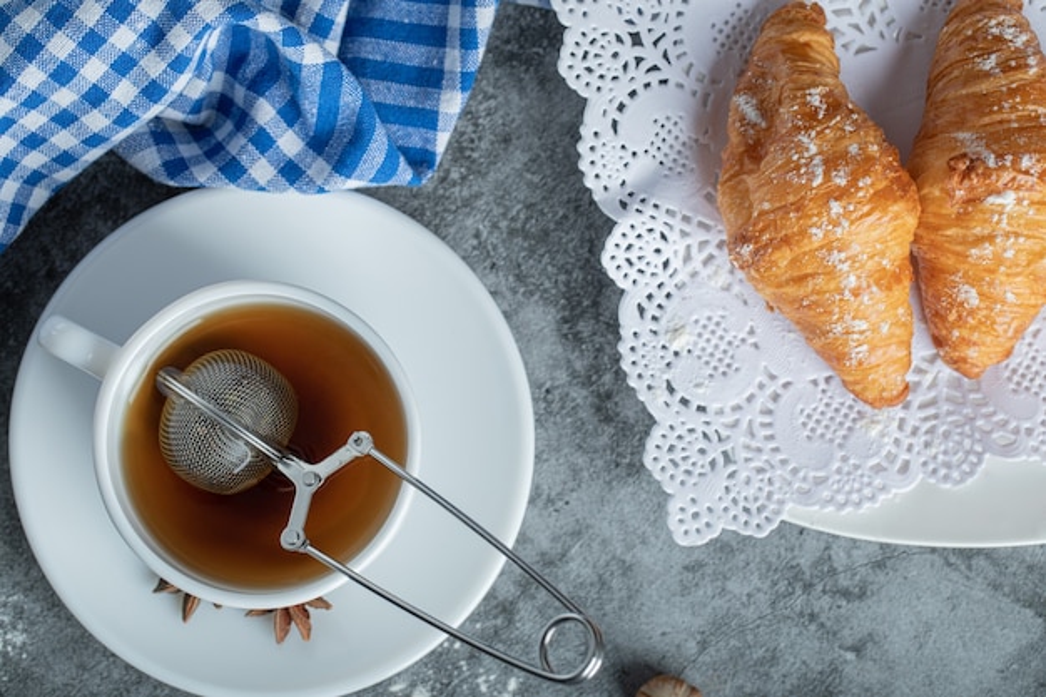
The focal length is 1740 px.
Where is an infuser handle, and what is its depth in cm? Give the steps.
Location: (319, 555)
Endpoints: (279, 462), (597, 669)
Size in pixels = sqrt((597 - 279)^2 + (669 - 462)^2) = 379 px
Physical size: about 10.5 cm
Depth = focal length * physical size / size in pixels = 1740 * 10.5 / 379 = 48.2 cm
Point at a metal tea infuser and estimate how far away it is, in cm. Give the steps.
Location: (254, 438)
Endpoints: (157, 375), (595, 669)
Size in pixels = sqrt((595 - 157)^2 + (669 - 375)^2) = 528 px
Physical size: about 15.3 cm
Depth = focal length * physical size / size in pixels = 1740 * 15.3 / 528 = 50.4 cm
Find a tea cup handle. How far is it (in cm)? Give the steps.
Location: (77, 345)
Endpoints: (40, 325), (111, 363)
Size in pixels = sqrt((111 - 40)^2 + (363 - 325)^2) = 81 px
Physical size: about 2.2 cm
Depth = focal length * physical size / size in pixels = 1740 * 2.2 / 81 = 47.3 cm
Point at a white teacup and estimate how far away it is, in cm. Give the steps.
Location: (139, 375)
Endpoints: (49, 318), (370, 562)
Size in pixels = sqrt((370 - 49)^2 + (562 - 318)^2) = 403 px
Physical size: about 11.3 cm
Depth = focal length * physical size / size in pixels = 1740 * 11.3 / 403 = 48.8 cm
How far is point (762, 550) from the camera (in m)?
0.587
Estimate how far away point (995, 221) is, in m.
0.514
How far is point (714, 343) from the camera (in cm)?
55.2
